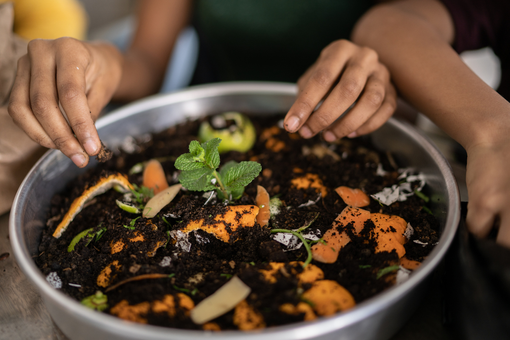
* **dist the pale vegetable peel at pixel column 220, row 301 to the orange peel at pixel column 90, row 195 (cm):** 17.1
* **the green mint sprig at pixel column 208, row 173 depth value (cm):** 33.8
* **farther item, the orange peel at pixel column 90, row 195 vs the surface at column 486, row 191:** orange peel at pixel column 90, row 195
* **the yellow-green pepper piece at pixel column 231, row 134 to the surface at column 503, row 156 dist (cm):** 25.9
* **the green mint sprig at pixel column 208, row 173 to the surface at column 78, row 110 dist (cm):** 11.9
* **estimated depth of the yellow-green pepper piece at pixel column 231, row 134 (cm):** 43.8
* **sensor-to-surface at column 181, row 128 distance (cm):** 47.5
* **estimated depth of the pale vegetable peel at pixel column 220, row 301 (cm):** 26.8
